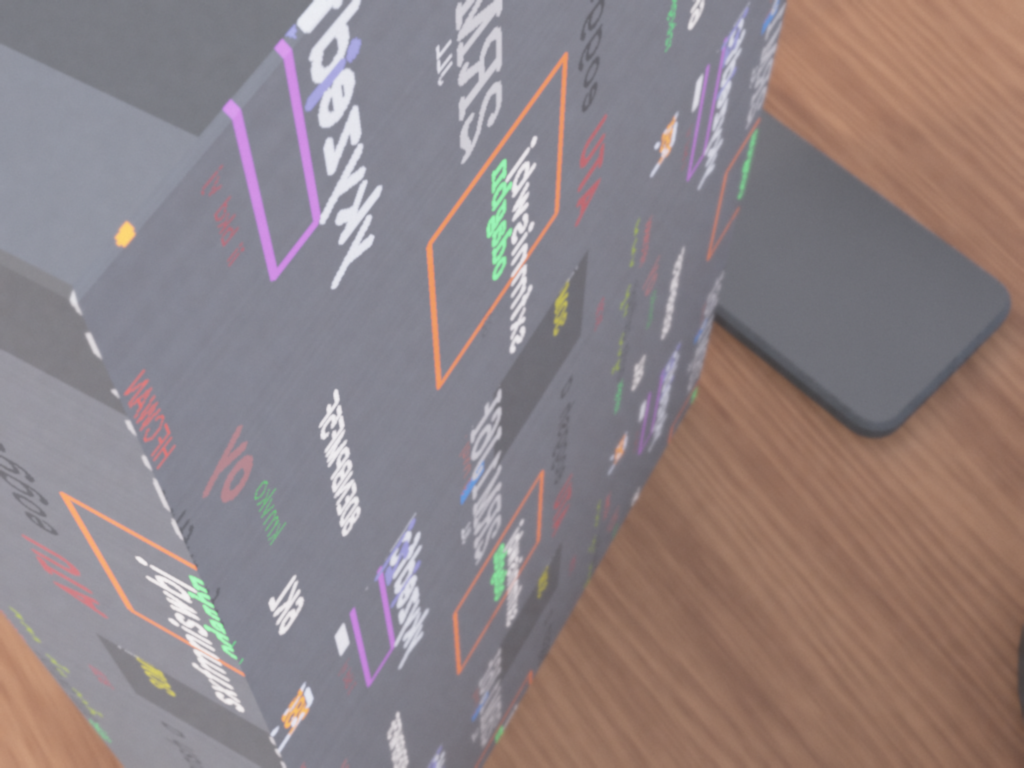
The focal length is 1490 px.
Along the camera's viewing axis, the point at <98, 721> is 28 cm out.
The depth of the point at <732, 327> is 45 cm.
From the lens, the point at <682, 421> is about 44 cm away.
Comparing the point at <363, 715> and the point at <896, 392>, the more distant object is the point at <896, 392>.
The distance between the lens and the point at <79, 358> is 12 cm.
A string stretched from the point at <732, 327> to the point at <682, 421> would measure 3 cm.
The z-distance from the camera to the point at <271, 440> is 16 cm.
